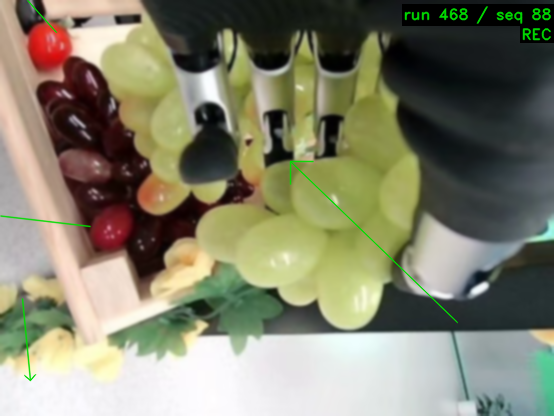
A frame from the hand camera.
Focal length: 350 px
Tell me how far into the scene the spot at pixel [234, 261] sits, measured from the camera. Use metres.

Around 0.127 m.

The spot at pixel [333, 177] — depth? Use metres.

Around 0.107 m.

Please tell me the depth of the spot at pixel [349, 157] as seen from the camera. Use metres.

Around 0.115 m.

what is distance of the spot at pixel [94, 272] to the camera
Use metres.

Around 0.194 m.

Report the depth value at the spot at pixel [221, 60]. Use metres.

Around 0.114 m.

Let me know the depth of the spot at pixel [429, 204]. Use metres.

Around 0.071 m.

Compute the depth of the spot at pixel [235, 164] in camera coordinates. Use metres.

Around 0.119 m.

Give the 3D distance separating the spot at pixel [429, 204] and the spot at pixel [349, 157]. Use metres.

Around 0.047 m.

